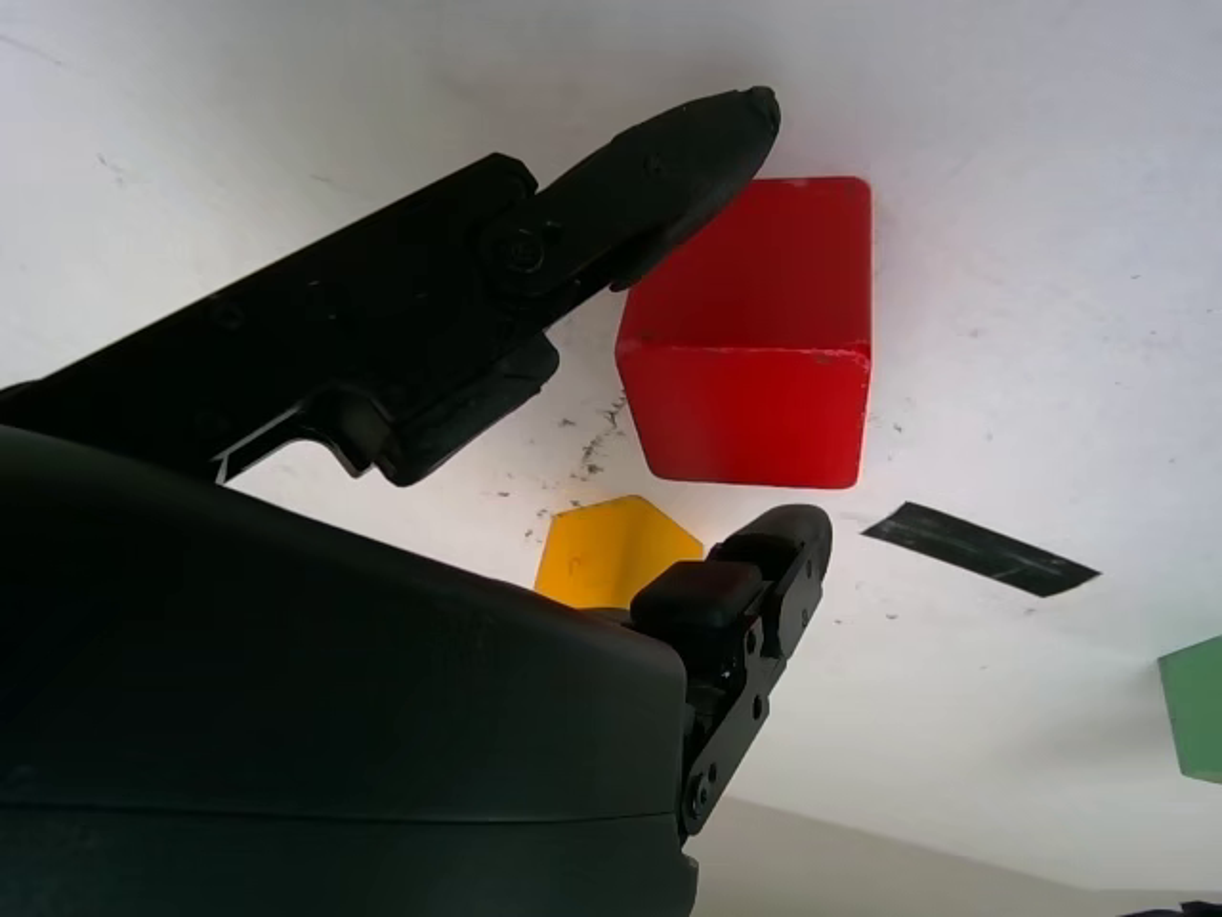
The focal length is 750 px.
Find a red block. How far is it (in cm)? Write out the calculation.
Location: (753, 325)
Endpoints: (619, 332), (871, 332)
Apparent size = 871 - 619 = 252 px
True size ≈ 4.7 cm
Depth = focal length × true size / apparent size = 750 × 4.7 / 252 = 14.0 cm
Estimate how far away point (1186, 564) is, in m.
0.257
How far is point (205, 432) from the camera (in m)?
0.071
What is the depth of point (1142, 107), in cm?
13.5
